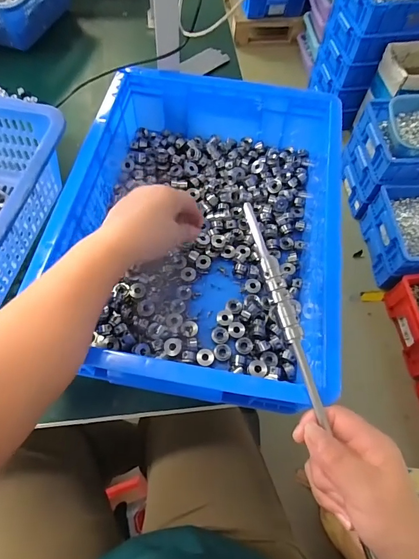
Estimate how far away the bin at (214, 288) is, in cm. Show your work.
Opposite edges: (183, 74), (183, 397)
Actual span: about 39.5 cm
Span in the image = 397 - 74 = 323 px
Focal length: about 370 px
Distance = focal length * actual span / span in the image = 370 * 39.5 / 323 = 45.2 cm
